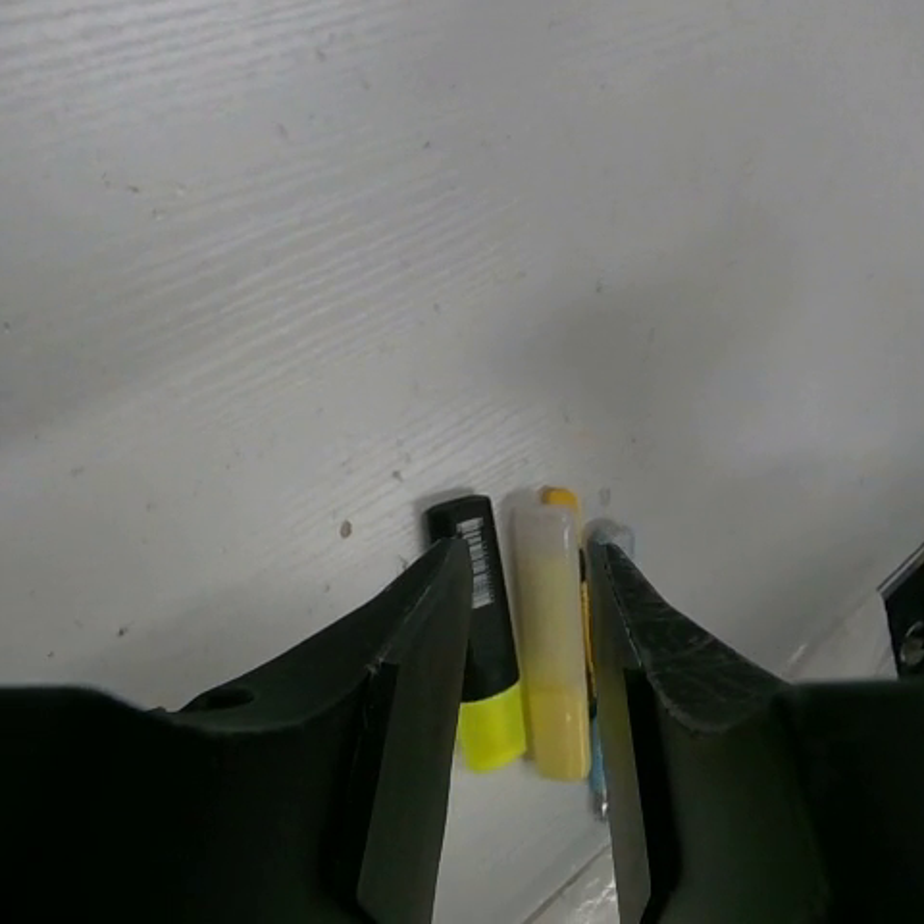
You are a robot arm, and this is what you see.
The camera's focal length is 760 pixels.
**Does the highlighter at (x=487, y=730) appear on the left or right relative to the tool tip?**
Left.

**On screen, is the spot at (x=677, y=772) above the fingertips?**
No.

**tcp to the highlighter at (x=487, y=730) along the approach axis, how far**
About 2.0 centimeters.

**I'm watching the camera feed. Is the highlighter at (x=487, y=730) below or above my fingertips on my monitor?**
Below.

